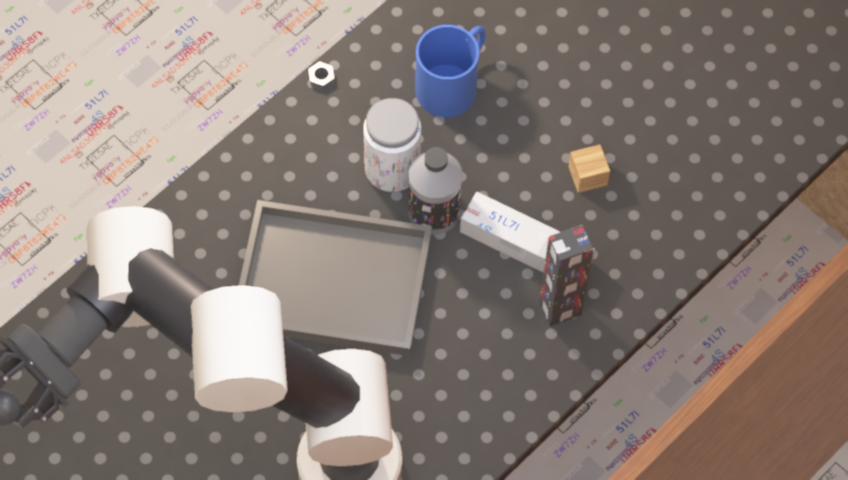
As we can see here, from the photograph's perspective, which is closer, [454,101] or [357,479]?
[357,479]

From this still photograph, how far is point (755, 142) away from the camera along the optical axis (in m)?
3.108

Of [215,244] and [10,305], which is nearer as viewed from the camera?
[215,244]

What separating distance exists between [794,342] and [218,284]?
802 mm

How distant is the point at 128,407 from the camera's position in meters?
2.928

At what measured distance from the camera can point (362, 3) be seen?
3.964 meters

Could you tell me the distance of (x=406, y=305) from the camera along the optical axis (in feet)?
9.817

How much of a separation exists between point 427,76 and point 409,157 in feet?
0.400

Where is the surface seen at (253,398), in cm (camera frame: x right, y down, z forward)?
(-18.8, 17.5, 251.9)

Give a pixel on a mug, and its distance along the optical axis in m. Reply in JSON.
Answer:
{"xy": [448, 69], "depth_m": 3.148}

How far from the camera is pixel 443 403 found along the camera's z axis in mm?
2936

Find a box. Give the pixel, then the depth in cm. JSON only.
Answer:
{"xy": [565, 275], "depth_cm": 285.2}

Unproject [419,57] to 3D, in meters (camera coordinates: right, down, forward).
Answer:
(-0.006, -0.246, 3.080)

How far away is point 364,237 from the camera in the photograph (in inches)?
119.48

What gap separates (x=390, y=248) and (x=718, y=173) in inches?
18.02

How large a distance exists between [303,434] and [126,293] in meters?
0.397

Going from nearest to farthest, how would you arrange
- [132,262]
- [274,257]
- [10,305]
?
[132,262]
[274,257]
[10,305]

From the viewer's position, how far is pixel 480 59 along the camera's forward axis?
124.43 inches

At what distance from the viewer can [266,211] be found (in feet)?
9.975
